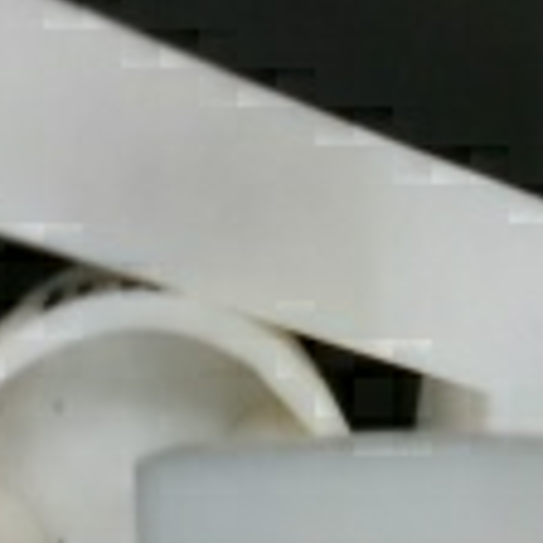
the spot at (152,167) observed depth - 11.9 cm
the spot at (366,50) observed depth - 15.5 cm
the spot at (540,75) observed depth - 16.2 cm
the spot at (157,191) observed depth - 12.0 cm
